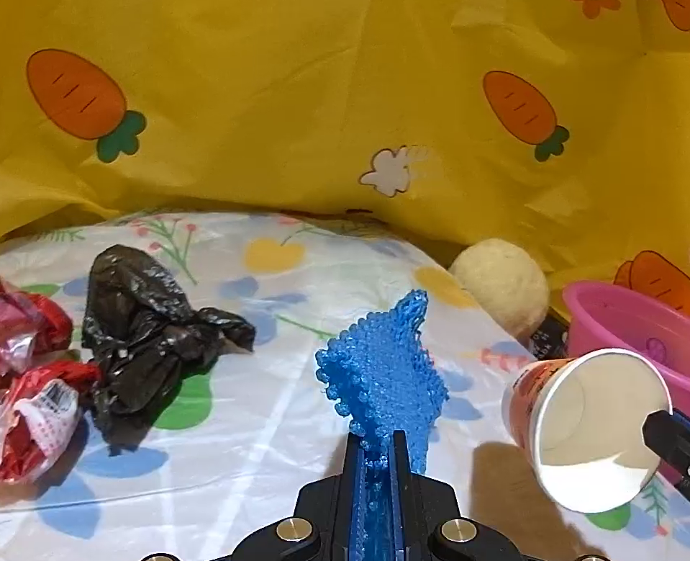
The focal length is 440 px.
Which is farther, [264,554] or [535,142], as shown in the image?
[535,142]

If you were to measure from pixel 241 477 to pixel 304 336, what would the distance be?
0.15 meters

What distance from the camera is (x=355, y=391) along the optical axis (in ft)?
0.39

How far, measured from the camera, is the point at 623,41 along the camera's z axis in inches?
19.24

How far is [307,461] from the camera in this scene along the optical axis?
0.786ft

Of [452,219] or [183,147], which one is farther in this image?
[452,219]

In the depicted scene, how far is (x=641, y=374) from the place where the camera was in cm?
16.0

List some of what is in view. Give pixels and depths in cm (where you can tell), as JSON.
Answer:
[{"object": "black bag", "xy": [145, 334], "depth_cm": 26.5}, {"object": "blue foam net", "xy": [383, 377]}]

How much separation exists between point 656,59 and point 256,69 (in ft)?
1.94

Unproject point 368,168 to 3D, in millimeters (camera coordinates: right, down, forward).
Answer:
(23, -120, 459)

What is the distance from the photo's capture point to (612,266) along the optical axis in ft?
1.92

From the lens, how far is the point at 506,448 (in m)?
0.28

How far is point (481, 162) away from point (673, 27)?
0.39m

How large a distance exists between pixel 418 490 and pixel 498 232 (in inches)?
24.37

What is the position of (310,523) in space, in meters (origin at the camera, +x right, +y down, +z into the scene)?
(-0.007, 0.044, 0.072)

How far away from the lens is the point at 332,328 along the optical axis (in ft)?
1.20

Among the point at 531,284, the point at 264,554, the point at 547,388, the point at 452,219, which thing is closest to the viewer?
the point at 264,554

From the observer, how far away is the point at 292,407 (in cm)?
27.9
